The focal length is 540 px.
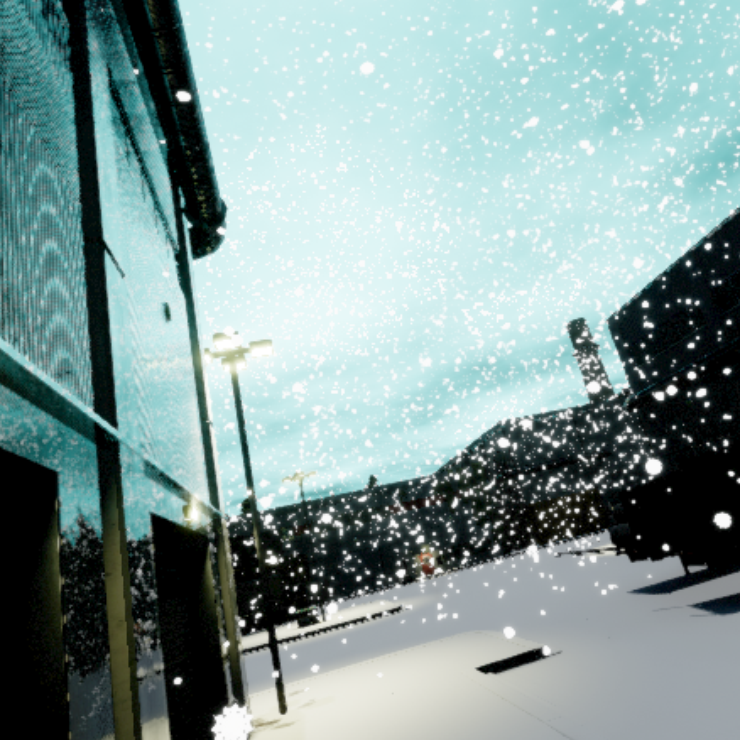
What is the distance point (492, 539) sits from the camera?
6235 centimetres

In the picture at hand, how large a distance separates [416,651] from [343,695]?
4043 mm

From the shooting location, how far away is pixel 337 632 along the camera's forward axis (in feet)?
98.3

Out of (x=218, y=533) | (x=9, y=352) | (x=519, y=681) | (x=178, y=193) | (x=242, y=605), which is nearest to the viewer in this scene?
(x=9, y=352)

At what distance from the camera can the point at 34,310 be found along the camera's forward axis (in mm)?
5030

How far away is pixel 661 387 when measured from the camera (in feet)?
102

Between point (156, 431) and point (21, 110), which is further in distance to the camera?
point (156, 431)

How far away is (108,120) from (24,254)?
4420 millimetres

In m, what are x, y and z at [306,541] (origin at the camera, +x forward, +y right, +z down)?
(59.97, -6.73, 19.00)

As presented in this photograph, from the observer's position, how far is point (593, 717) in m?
8.63

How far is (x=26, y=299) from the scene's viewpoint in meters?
4.89

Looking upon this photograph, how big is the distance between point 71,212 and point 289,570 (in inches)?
1848

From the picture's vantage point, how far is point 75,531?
5.04 m

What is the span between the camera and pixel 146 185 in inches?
513

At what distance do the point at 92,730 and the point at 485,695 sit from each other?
27.2ft

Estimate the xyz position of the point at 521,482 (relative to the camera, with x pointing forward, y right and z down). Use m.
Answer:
(65.02, 18.86, 13.91)

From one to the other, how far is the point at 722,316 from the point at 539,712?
25936 mm

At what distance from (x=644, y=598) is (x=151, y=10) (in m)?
20.6

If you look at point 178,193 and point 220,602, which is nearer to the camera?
point 220,602

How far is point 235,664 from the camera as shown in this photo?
1236 centimetres

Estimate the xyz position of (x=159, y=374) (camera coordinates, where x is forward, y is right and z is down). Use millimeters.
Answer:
(10084, -3735, 91)

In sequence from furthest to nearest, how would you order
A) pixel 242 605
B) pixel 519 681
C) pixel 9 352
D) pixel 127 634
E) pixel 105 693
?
pixel 242 605, pixel 519 681, pixel 127 634, pixel 105 693, pixel 9 352

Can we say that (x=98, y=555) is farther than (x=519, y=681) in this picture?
No
